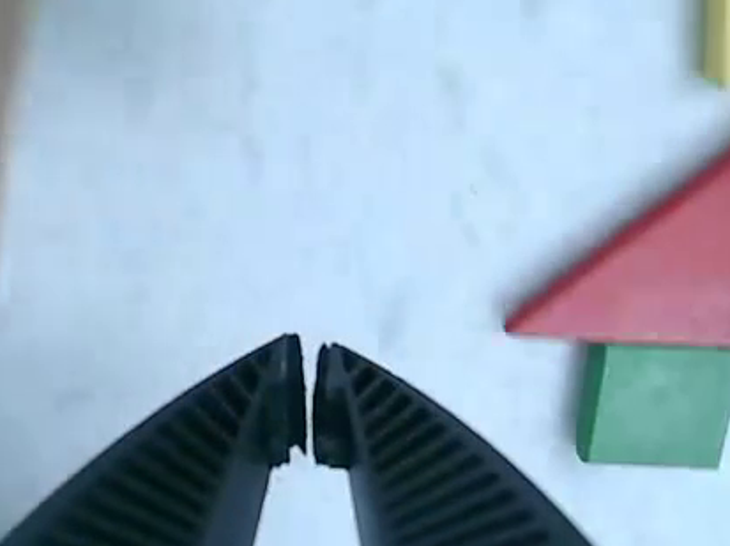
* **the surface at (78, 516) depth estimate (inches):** 3.6
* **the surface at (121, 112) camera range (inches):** 7.3
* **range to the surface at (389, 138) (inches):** 7.4
